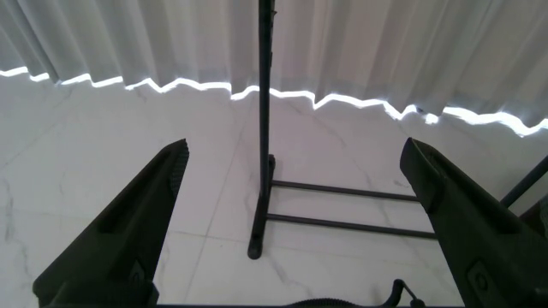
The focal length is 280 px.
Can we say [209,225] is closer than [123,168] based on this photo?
Yes

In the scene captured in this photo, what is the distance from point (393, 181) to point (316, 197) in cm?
31.1

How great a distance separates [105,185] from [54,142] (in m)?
0.35

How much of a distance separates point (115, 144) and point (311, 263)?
2.880 ft

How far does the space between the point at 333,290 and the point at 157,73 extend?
3.984 ft

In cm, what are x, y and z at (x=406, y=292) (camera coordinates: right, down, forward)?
(36.4, 37.6, 75.0)

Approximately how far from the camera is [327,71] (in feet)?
4.14

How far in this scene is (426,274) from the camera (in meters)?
0.79

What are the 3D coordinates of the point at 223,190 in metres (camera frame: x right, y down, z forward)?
(-0.170, 0.124, 0.968)

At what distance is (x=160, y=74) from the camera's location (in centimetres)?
135.3

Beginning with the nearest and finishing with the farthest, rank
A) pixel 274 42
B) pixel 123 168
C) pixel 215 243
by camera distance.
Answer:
1. pixel 215 243
2. pixel 123 168
3. pixel 274 42

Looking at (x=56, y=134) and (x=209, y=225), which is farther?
(x=56, y=134)

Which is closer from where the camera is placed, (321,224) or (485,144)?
(321,224)

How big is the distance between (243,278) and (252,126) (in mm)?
643

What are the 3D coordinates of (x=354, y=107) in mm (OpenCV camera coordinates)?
(402, -232, 1357)

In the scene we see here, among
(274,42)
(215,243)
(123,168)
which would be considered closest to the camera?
(215,243)

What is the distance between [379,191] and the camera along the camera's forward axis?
99.7cm

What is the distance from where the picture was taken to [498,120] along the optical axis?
1.33 metres

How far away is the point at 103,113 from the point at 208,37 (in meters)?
0.58

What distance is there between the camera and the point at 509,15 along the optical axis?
1.05 m

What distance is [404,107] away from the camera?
130.0 cm

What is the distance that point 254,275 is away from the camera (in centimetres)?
76.5

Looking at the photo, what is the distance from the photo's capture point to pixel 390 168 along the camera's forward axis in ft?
3.54
